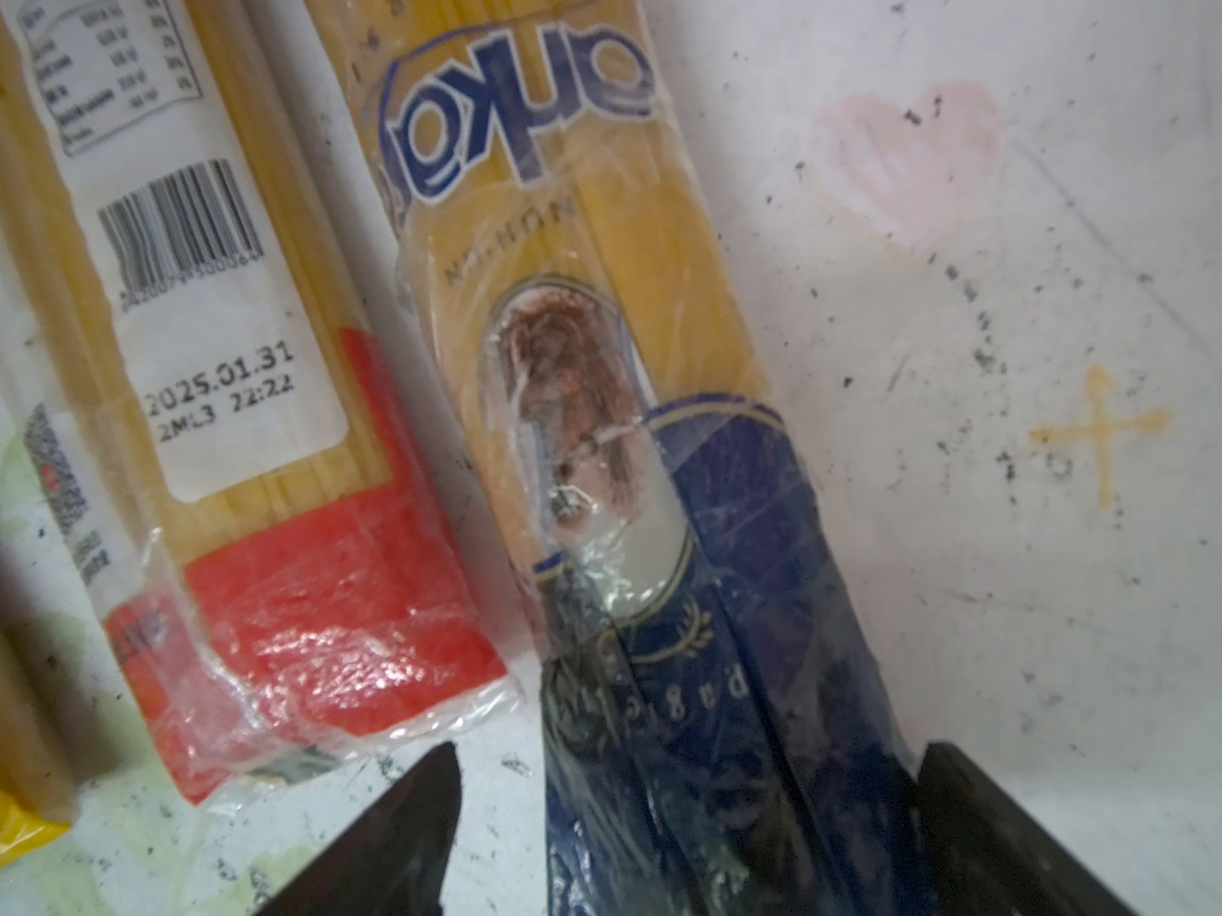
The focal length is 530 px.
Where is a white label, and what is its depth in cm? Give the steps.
Pixel: (227, 372)
Endpoints: (86, 240), (252, 180)
Span in pixels = sqrt((252 - 86)^2 + (240 - 180)^2) = 177 px
Actual span: about 3.4 cm
Depth = focal length * actual span / span in pixels = 530 * 3.4 / 177 = 10.2 cm
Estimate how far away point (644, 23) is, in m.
0.099
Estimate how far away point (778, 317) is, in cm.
11.6
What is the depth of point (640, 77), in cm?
9.4
